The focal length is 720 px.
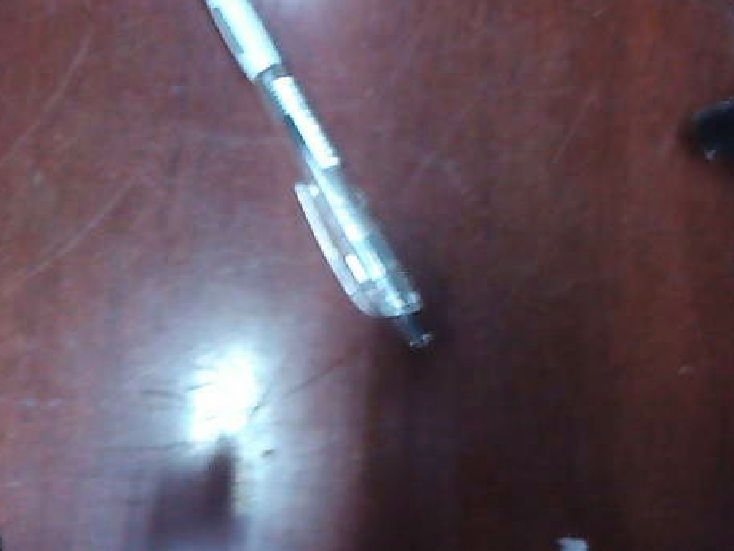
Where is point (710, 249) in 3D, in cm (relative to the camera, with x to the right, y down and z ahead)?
(9.3, -0.7, 19.9)

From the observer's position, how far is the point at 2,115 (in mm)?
203

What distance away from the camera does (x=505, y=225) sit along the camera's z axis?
0.655 ft

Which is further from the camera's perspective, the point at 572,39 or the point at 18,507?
the point at 572,39

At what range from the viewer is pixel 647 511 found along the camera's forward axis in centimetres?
18.9

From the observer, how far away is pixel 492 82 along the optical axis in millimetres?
206

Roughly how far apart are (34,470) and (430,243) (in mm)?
120

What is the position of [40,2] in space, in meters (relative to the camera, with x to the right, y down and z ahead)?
(-0.095, -0.079, 0.208)

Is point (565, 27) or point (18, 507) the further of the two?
point (565, 27)

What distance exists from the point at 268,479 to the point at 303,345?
36 millimetres

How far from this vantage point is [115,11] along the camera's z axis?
208 millimetres

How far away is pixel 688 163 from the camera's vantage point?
20.3cm

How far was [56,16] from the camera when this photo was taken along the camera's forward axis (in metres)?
0.207

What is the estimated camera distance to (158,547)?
0.186 meters

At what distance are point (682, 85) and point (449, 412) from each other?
112 millimetres

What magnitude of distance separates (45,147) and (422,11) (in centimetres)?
11.4

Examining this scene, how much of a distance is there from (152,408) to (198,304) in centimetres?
3.0

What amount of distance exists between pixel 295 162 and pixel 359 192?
0.065ft

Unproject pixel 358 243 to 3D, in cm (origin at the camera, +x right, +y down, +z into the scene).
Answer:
(-0.2, -0.9, 19.6)

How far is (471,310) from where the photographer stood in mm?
196
